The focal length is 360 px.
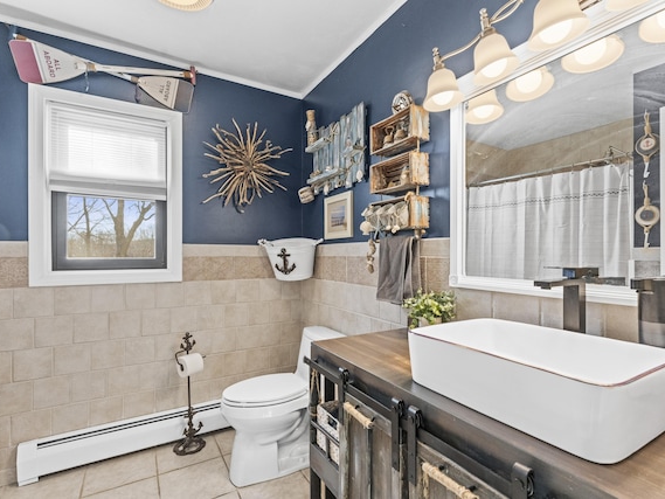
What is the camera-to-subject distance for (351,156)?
2268 millimetres

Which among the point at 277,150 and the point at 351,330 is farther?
the point at 277,150

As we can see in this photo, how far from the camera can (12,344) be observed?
2084 millimetres

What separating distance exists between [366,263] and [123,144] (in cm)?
179

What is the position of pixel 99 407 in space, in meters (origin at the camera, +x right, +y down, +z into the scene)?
(-1.47, 1.00, 2.29)

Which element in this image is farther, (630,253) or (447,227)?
(447,227)

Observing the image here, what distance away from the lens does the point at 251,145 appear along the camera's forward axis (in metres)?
2.77

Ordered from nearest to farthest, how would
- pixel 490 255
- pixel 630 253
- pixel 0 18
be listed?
pixel 630 253 < pixel 490 255 < pixel 0 18

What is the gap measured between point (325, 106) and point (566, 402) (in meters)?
2.46

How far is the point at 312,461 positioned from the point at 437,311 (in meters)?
0.83

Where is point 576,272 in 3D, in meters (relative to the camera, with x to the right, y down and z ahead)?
(0.73, 0.07, 1.06)

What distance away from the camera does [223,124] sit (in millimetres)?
2700

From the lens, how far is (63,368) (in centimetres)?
220

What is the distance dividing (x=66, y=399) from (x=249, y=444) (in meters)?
1.18

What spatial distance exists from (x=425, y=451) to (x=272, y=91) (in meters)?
2.75

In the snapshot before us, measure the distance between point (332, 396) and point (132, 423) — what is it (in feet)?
5.49

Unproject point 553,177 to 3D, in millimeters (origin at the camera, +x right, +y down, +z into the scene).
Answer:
(781, -256, 1256)

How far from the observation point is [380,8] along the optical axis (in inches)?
77.6

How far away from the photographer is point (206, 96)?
8.66 ft

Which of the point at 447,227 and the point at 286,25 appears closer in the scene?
the point at 447,227

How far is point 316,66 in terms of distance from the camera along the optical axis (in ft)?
8.39

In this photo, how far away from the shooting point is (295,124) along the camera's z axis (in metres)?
2.98

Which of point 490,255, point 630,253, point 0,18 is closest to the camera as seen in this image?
point 630,253
